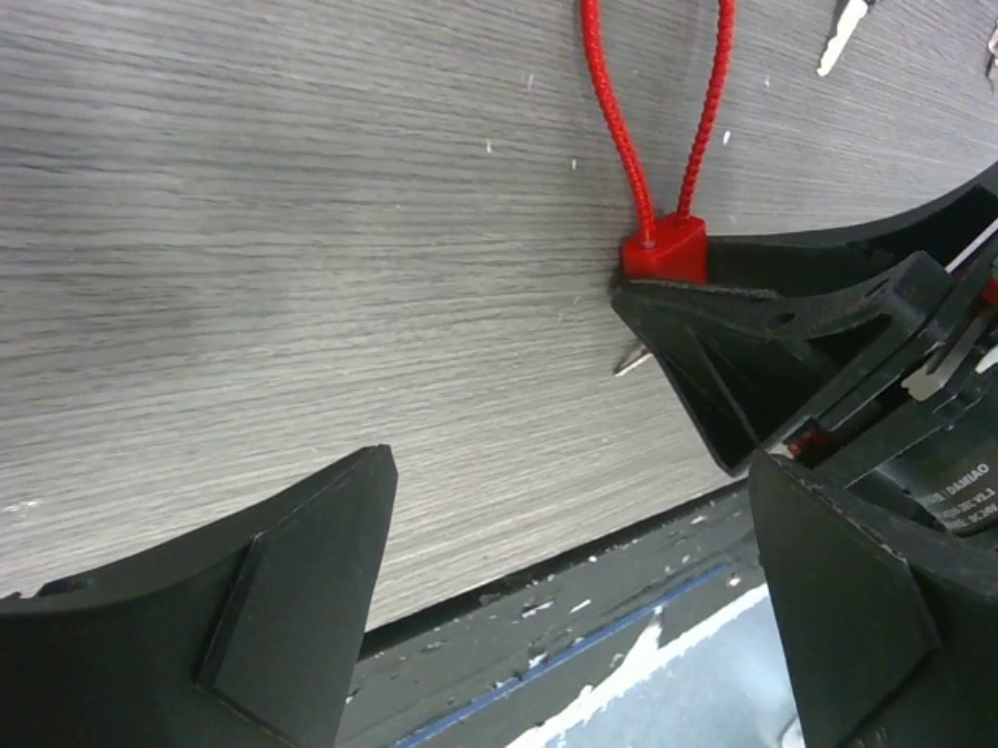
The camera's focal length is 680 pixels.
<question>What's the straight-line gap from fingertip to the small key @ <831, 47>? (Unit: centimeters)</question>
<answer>23.9cm.</answer>
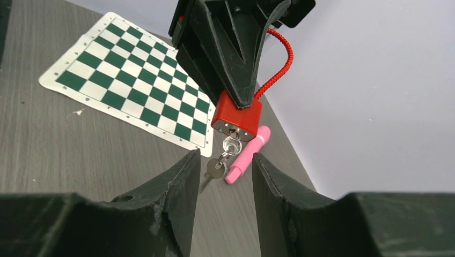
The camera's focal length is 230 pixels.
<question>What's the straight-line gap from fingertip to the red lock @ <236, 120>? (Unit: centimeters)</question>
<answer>2.9cm.</answer>
